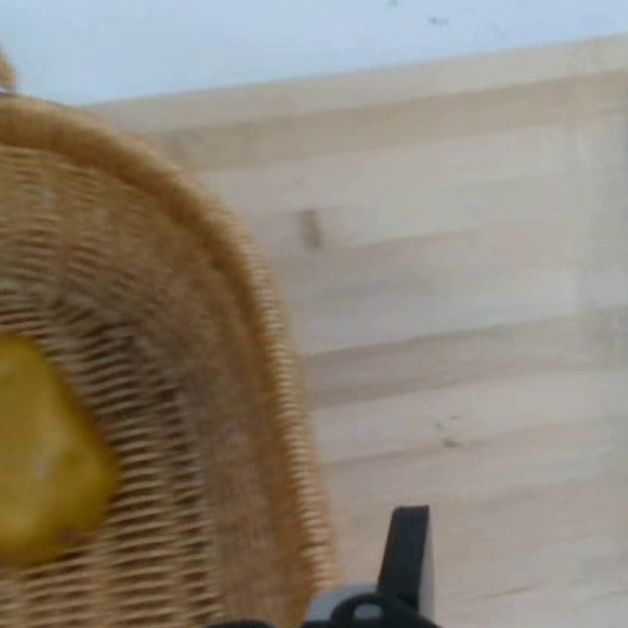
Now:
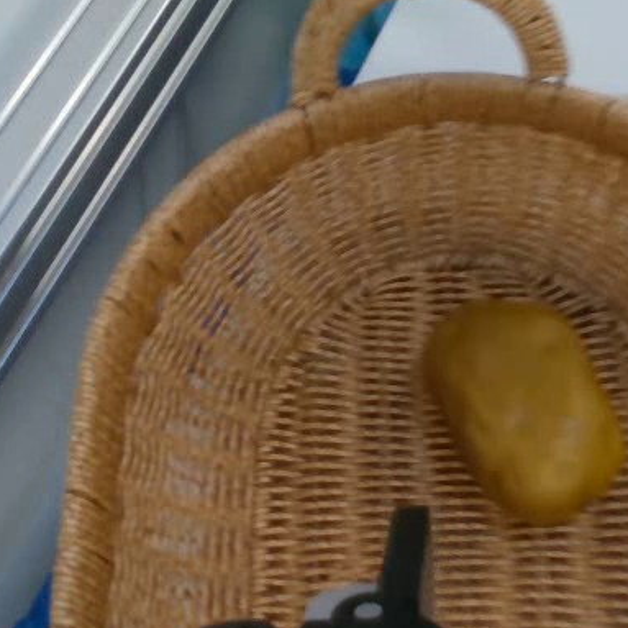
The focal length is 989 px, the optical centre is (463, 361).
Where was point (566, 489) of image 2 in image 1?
[32, 527]
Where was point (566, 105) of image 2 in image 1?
[17, 117]
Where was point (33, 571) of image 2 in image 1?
out of view
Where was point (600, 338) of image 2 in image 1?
[118, 355]
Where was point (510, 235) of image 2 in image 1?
[17, 256]
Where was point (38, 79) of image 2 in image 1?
out of view
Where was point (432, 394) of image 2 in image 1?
out of view
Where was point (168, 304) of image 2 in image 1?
out of view
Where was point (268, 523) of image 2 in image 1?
out of view
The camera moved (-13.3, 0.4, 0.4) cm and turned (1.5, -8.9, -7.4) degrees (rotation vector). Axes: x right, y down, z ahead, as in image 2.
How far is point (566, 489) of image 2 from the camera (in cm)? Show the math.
Match in image 1: (32, 527)
Lens distortion: small
Without the rotation = (32, 527) rotated by (-1.5, 8.9, 7.4) degrees = (185, 499)
Disparity in x = 185 - 566 = -381 px
Pixels from centre = 185 - 463 = -278 px
Depth = (focal length · move right - pixels from centre · move ahead) / disparity = (989 · (-13.3) - (-278) · 0.4) / (-381) = (-13153.7 - (-111.2)) / (-381) = -13042.5 / (-381) = 34.2 cm
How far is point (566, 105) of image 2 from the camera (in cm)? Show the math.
Match in image 1: (17, 117)
Lens distortion: small
Without the rotation = (17, 117) rotated by (-1.5, 8.9, 7.4) degrees = (224, 114)
Disparity in x = 224 - 566 = -342 px
Pixels from centre = 224 - 463 = -239 px
Depth = (focal length · move right - pixels from centre · move ahead) / disparity = (989 · (-13.3) - (-239) · 0.4) / (-342) = (-13153.7 - (-95.6)) / (-342) = -13058.1 / (-342) = 38.2 cm
